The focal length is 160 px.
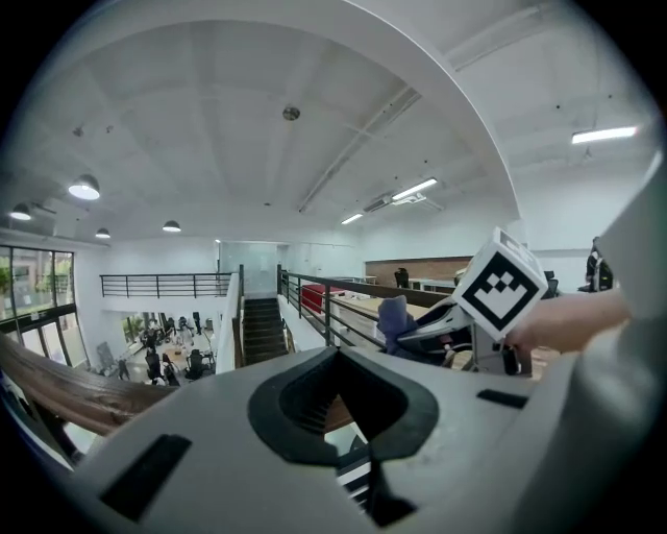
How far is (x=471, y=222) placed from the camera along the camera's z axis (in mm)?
3179

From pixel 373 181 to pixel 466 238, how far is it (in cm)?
286.2

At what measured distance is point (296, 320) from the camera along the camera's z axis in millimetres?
3202

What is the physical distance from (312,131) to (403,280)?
13.175ft

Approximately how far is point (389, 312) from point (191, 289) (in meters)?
6.78

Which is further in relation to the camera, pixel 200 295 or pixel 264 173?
pixel 200 295

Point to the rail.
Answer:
(64, 391)

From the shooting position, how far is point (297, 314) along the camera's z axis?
3.40m

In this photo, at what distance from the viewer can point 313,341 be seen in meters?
2.21

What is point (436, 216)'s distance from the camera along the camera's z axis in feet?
13.24

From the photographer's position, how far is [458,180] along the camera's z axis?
3.13 metres

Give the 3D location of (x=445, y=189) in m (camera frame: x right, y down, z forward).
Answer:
(3.002, -2.199, 3.561)

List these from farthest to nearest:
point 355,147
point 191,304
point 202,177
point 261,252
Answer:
point 261,252 → point 191,304 → point 202,177 → point 355,147

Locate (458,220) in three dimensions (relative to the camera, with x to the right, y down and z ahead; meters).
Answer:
(3.242, -1.293, 3.498)

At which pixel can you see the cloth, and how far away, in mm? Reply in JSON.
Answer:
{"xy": [393, 314], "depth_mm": 225}

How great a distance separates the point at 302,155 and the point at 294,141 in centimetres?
47.5

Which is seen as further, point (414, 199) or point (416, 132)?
point (414, 199)

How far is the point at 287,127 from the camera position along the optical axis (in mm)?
2187

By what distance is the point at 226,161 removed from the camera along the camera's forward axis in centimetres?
280.5
